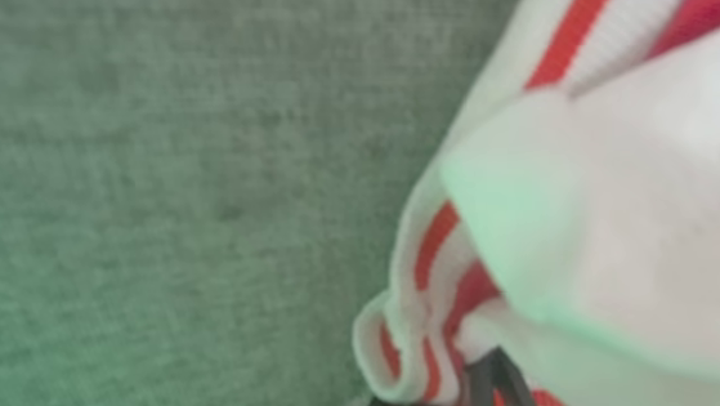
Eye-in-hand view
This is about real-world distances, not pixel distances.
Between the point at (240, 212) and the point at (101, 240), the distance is 1.6 cm.
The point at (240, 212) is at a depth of 7.9 cm.
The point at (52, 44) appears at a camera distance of 6.9 cm.
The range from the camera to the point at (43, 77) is 7.0 cm.
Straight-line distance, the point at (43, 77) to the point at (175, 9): 1.5 cm.
